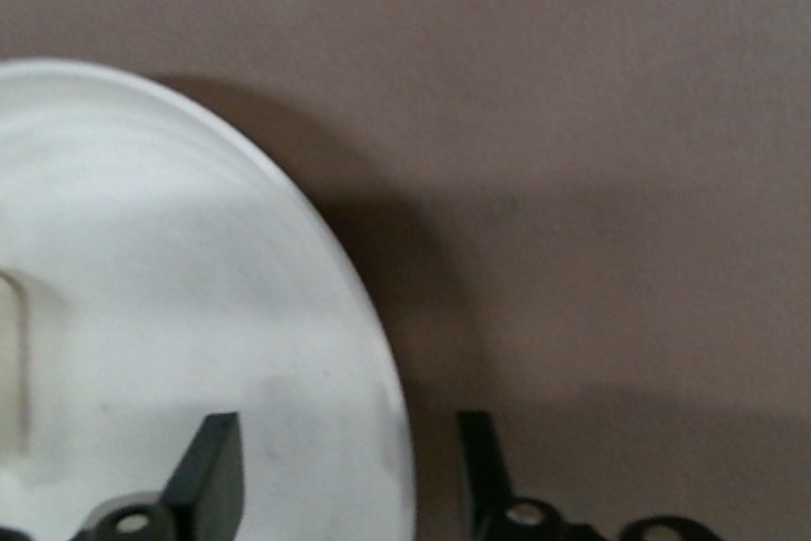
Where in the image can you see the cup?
I don't see any cup in this image.

How much farther forward along the tool axis is the plate near (x=159, y=271) than the fingertips in metres? Roughly is fine.
The approach depth from the fingertips to the plate near (x=159, y=271) is about 0.04 m.

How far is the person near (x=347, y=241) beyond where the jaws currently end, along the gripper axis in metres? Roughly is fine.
I don't see a person.

